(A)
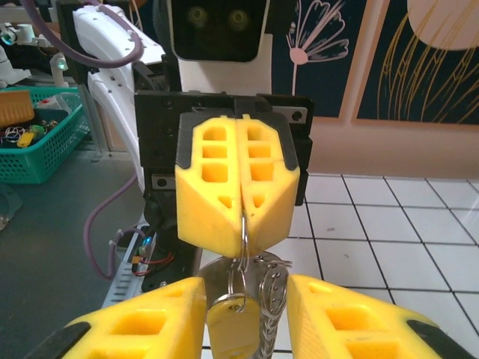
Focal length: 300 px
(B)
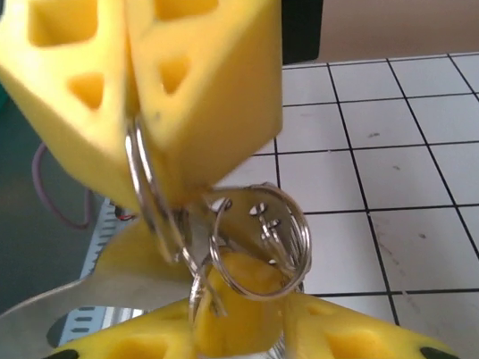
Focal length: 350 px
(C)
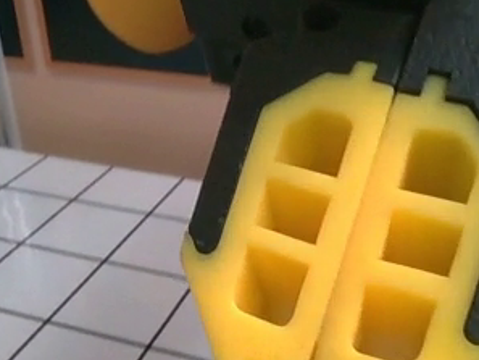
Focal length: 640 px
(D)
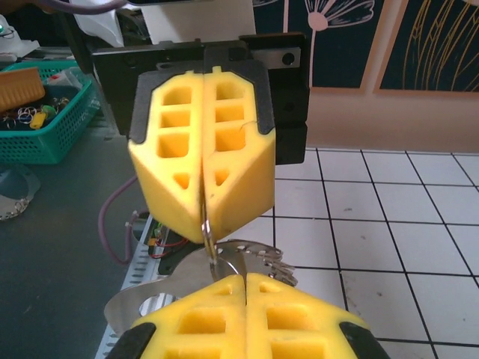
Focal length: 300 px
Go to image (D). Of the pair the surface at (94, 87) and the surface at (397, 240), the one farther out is the surface at (94, 87).
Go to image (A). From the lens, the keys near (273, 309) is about 13.0 centimetres away.
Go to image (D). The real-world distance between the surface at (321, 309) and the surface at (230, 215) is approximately 3.9 centimetres.
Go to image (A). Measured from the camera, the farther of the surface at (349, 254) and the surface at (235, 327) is the surface at (349, 254).
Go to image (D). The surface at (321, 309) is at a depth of 6.8 centimetres.
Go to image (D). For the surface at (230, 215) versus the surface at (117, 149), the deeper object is the surface at (117, 149).
